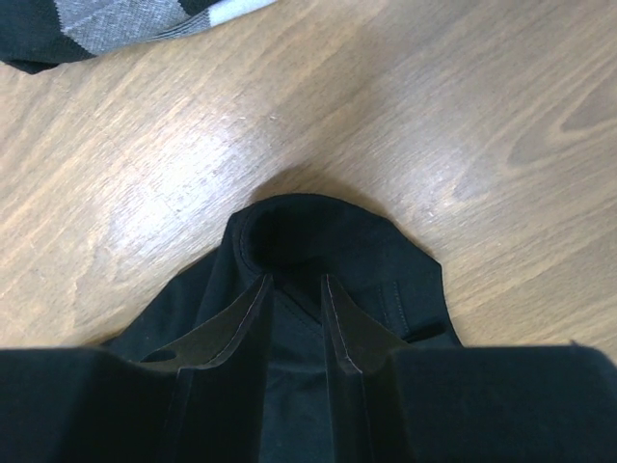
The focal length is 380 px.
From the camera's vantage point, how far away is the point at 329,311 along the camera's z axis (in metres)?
0.11

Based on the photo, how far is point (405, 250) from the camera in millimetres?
173

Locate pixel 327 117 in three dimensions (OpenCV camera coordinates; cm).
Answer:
(0.7, -4.8, 15.5)

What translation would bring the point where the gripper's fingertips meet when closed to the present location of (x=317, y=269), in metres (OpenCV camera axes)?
(0.009, -0.003, 0.028)

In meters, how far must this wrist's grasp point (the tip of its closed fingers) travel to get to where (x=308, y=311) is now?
0.04

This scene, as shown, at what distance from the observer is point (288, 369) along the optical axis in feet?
0.67

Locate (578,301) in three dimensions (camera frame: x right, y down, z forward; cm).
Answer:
(13.3, 3.4, 18.6)

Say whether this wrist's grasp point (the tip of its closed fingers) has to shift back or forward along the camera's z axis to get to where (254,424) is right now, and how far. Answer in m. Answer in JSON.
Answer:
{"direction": "back", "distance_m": 0.046}

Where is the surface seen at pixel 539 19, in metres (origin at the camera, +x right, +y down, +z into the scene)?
(0.084, -0.079, 0.138)

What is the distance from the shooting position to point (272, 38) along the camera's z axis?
14.4cm

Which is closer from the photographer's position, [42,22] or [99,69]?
[42,22]

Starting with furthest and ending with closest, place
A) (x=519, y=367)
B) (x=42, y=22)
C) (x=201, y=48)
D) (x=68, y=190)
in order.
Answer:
(x=68, y=190), (x=201, y=48), (x=42, y=22), (x=519, y=367)

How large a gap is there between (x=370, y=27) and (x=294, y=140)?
0.05 m

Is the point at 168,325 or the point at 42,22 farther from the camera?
the point at 168,325

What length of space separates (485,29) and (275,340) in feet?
0.54

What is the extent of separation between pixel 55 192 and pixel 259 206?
9.8 cm

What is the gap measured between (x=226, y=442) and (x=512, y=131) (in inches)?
6.00

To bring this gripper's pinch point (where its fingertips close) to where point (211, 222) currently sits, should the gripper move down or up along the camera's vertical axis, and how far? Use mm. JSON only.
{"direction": "up", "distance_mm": 25}

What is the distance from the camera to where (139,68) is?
0.15 metres

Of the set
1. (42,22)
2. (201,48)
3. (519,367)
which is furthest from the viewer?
(201,48)

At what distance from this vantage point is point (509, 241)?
17.4 centimetres

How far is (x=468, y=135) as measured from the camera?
156mm

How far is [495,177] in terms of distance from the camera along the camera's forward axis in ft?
0.53

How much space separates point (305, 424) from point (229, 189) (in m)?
0.14

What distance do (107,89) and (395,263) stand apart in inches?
5.70

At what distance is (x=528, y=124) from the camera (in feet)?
0.50

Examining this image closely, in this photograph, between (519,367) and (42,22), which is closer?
(519,367)
